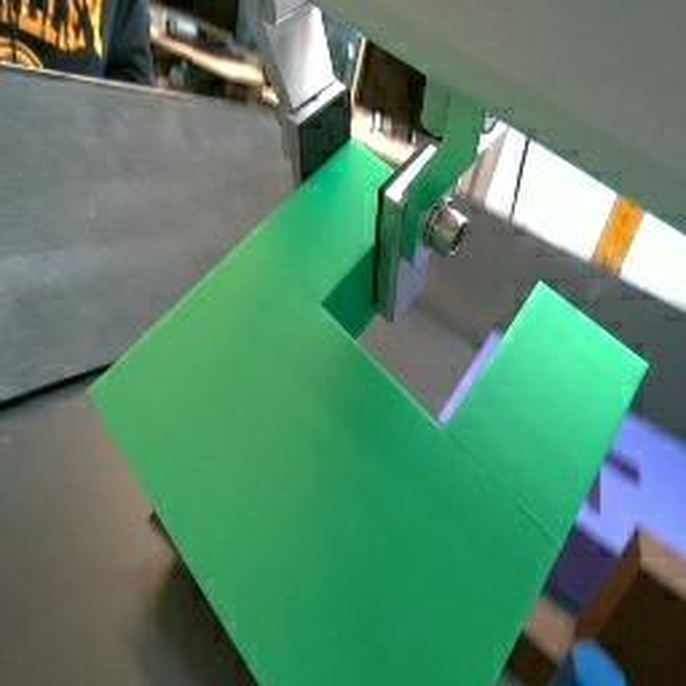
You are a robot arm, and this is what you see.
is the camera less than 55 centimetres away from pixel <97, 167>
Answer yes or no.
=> Yes
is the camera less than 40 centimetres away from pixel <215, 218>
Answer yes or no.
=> No
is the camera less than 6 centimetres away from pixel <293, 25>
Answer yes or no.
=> No
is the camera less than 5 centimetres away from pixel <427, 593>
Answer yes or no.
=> No
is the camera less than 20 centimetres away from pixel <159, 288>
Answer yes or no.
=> No
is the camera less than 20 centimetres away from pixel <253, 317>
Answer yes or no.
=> Yes
